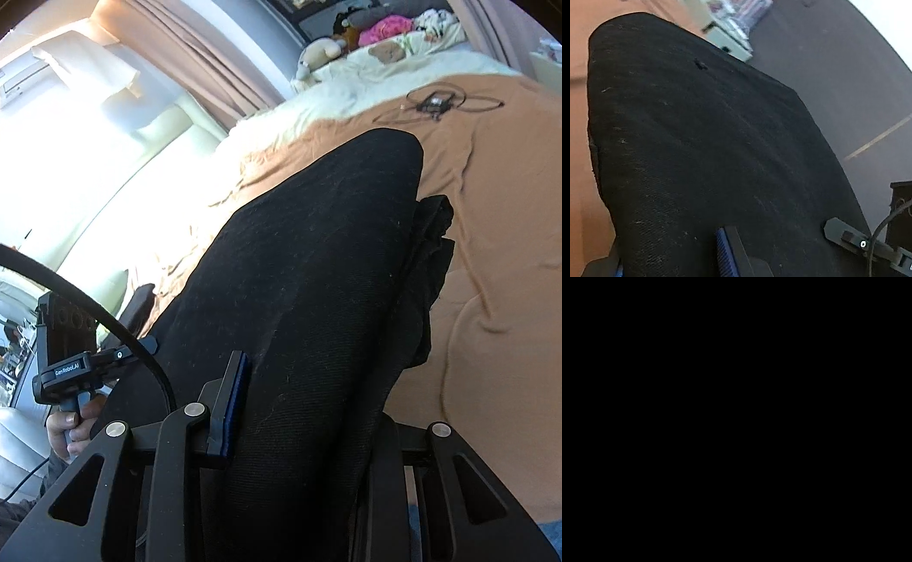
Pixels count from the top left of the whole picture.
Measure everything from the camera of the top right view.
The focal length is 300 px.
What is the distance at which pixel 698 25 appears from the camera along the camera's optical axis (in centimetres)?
148.3

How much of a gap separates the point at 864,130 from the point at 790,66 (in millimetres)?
536

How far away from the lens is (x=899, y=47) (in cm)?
135.4

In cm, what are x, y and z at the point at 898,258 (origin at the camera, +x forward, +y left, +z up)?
(18.6, -12.0, -8.3)

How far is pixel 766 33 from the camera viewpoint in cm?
174.3

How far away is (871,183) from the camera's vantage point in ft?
4.352

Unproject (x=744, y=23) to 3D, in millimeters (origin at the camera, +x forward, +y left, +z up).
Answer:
(1723, -43, 688)

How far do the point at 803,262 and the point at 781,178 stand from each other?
0.055m

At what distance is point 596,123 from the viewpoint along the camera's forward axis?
0.121m

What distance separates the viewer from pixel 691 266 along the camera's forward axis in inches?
4.09

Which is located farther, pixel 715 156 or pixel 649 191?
pixel 715 156

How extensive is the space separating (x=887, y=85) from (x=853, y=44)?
28.6cm

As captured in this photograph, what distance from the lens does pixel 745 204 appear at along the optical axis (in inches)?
6.03

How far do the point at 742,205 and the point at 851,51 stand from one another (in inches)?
60.40

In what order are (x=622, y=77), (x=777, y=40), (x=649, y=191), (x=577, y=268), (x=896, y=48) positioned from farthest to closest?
(x=777, y=40)
(x=896, y=48)
(x=577, y=268)
(x=622, y=77)
(x=649, y=191)

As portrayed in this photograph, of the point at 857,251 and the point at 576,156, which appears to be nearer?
the point at 857,251

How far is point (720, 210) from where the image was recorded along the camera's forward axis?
13.7cm

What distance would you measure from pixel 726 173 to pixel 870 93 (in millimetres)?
1429

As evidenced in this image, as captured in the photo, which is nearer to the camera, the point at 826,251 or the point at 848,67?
the point at 826,251

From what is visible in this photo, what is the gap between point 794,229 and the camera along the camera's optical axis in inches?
6.80

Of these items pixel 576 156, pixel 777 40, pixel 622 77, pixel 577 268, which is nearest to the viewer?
pixel 622 77

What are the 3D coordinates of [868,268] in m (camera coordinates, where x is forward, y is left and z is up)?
(0.190, -0.097, -0.090)

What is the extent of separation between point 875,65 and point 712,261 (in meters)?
1.534
